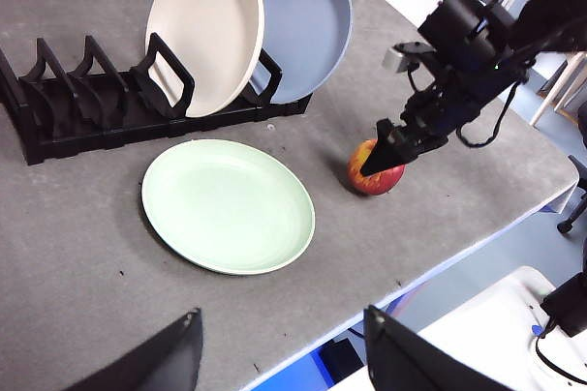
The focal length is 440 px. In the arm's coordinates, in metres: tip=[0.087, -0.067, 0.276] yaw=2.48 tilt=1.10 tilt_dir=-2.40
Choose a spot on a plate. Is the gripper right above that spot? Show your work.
Plate: at (224, 203)
Going straight down, the gripper lands: below the picture
Offset right in the picture: about 0.010 m
Offset up in the picture: about 0.299 m
Picture right, in the arm's axes = (cos(yaw), sin(yaw)) = (cos(2.48), sin(2.48)) = (-0.789, 0.614)
Picture up, in the arm's axes = (-sin(yaw), cos(yaw)) = (-0.614, -0.789)
Move = offset right * picture right + offset up * picture up = 0.010 * (-0.789, 0.614) + 0.299 * (-0.614, -0.789) = (-0.191, -0.230) m
Goal = tip + move = (0.087, -0.067) + (-0.191, -0.230) = (-0.104, -0.297) m
Distance to move = sqrt((-0.191)^2 + (-0.230)^2) = 0.299 m
Lined up (within 0.02 m)? 0.299 >= 0.02, so no
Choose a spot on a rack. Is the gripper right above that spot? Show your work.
Rack: at (76, 111)
Going straight down, the gripper lands: below the picture
Offset right in the picture: about -0.164 m
Offset up in the picture: about 0.342 m
Picture right, in the arm's axes = (cos(yaw), sin(yaw)) = (cos(2.48), sin(2.48)) = (-0.789, 0.614)
Picture up, in the arm's axes = (-sin(yaw), cos(yaw)) = (-0.614, -0.789)
Move = offset right * picture right + offset up * picture up = -0.164 * (-0.789, 0.614) + 0.342 * (-0.614, -0.789) = (-0.081, -0.371) m
Goal = tip + move = (0.087, -0.067) + (-0.081, -0.371) = (0.006, -0.438) m
Distance to move = sqrt((-0.081)^2 + (-0.371)^2) = 0.380 m
Lined up (within 0.02 m)? 0.380 >= 0.02, so no
